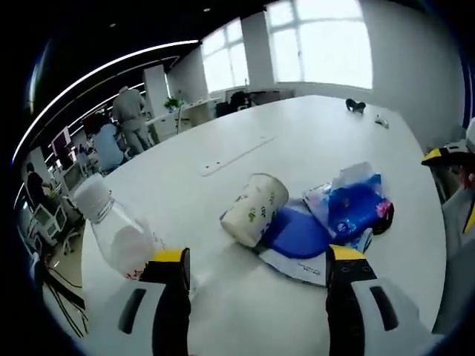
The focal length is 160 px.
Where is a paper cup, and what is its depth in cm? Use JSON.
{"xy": [246, 222], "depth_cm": 17.3}
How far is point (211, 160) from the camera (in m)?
0.458
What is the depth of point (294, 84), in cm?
220.1
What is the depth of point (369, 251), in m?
0.163
